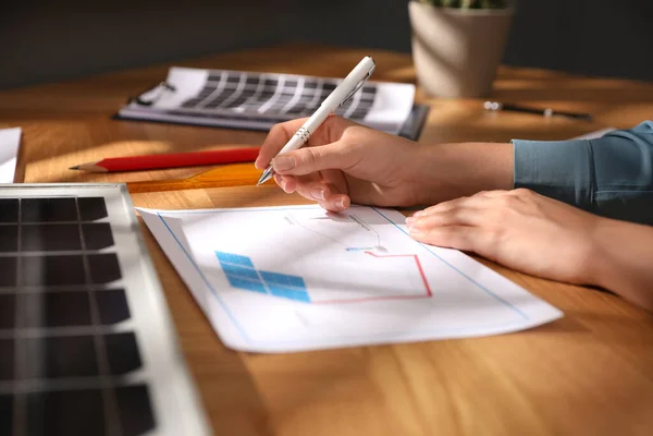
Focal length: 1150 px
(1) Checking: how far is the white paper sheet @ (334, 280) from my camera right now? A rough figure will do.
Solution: 79 cm
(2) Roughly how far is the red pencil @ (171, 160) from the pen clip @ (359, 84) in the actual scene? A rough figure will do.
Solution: 18 cm
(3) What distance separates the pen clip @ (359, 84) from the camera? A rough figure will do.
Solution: 98 cm
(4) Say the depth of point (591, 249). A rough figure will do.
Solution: 82 cm
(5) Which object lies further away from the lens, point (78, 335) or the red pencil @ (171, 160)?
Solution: the red pencil @ (171, 160)
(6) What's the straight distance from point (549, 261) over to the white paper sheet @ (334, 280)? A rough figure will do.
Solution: 16 cm
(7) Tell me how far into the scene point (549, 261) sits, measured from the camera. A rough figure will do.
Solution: 82 cm
